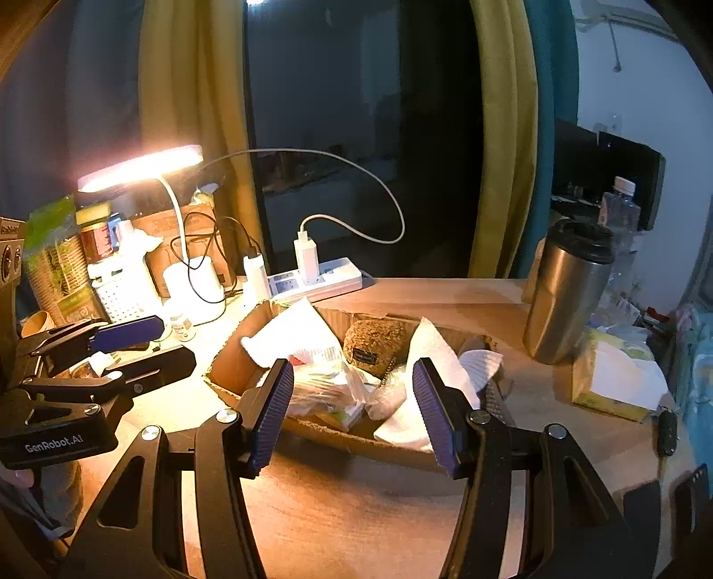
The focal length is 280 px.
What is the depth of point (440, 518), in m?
0.160
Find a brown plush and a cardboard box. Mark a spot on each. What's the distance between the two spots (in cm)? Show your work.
Brown plush: at (372, 342), depth: about 25.5 cm
Cardboard box: at (234, 373), depth: about 26.8 cm
Offset in the image plane: about 15.2 cm
Depth offset = 26.8 - 25.5 = 1.3 cm
Distance = sqrt(offset in the image plane^2 + depth offset^2) = sqrt(15.2^2 + 1.3^2) = 15.3 cm
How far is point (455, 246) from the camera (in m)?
0.950
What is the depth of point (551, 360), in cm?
27.0
